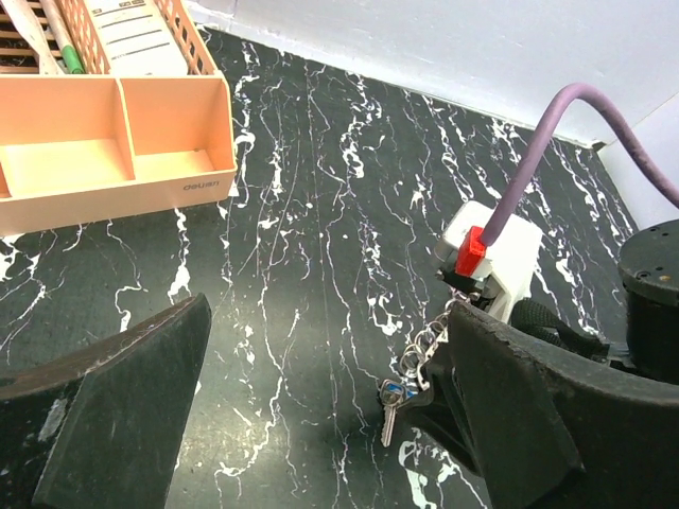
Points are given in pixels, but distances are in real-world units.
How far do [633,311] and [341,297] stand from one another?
0.25 m

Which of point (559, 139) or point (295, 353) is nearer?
point (295, 353)

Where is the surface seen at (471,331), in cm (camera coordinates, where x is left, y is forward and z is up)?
(-4.2, 12.4, -2.2)

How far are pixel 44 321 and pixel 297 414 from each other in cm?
19.1

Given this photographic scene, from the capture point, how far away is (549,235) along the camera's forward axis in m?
0.58

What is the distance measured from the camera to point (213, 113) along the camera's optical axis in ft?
1.21

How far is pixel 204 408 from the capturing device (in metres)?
0.29

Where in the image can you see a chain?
(430, 341)

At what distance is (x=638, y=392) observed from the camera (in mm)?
67

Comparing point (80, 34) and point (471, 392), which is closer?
point (471, 392)

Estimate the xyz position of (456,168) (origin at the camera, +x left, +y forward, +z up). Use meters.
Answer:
(-0.172, 0.573, 0.123)

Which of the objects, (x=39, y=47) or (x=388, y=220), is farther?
(x=388, y=220)

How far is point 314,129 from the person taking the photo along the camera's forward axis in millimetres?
496

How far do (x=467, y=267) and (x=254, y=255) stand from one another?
227mm

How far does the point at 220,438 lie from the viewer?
289 millimetres

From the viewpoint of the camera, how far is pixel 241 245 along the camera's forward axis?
1.231 ft

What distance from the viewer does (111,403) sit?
85mm

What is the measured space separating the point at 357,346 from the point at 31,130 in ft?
1.01
